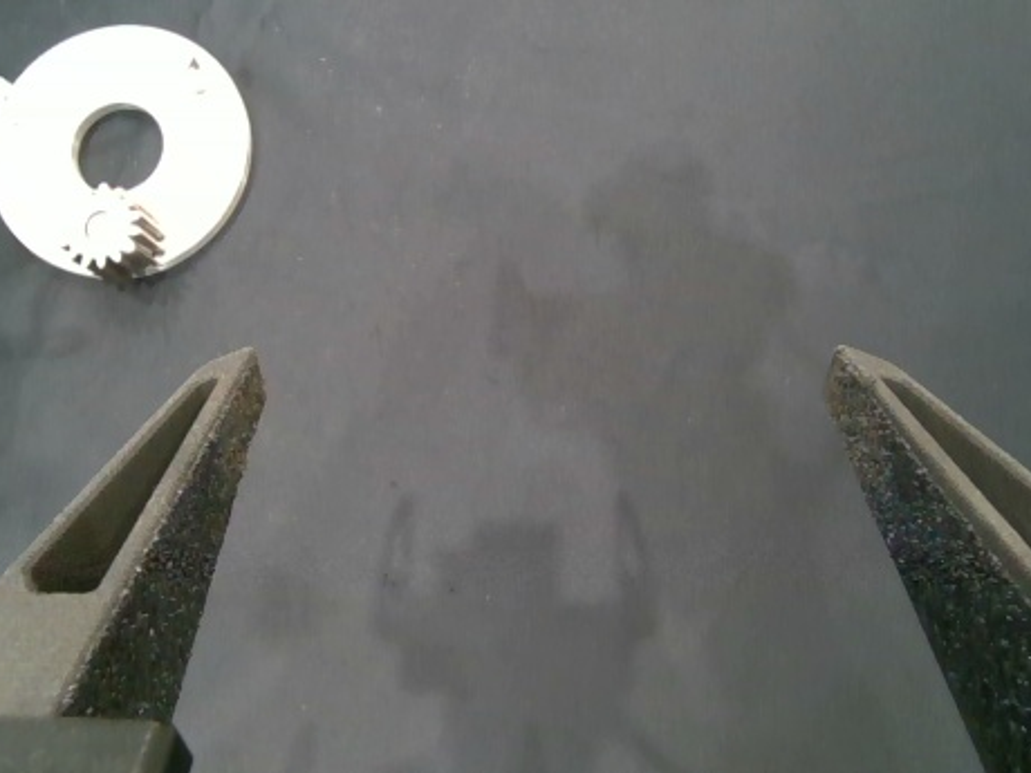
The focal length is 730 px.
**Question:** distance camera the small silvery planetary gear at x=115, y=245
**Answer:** 34.8 centimetres

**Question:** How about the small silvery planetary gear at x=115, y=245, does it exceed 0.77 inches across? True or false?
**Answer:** True

